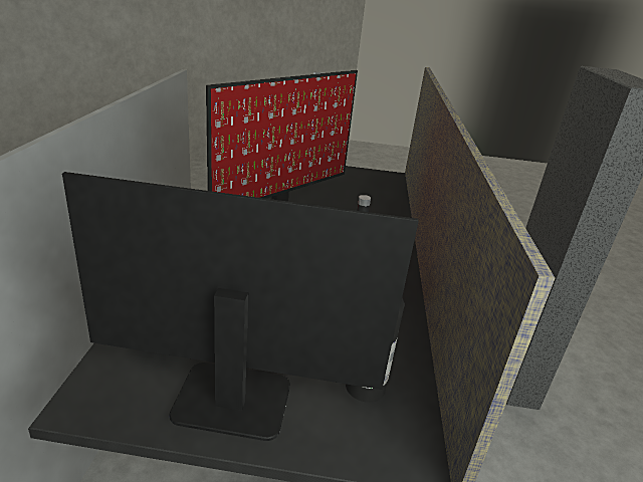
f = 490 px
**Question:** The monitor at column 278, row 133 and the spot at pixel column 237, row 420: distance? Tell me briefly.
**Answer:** About 863 mm, straight-line.

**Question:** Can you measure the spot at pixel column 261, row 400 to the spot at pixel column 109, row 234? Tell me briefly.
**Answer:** 448 mm

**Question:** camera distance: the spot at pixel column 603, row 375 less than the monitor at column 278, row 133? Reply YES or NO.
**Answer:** NO

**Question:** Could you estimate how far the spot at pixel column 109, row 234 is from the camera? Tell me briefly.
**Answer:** 842 mm from the camera.

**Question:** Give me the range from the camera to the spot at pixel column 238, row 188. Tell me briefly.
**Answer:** Close to 1452 mm.

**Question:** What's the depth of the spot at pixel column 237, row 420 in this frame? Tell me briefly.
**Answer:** Maybe 950 mm.

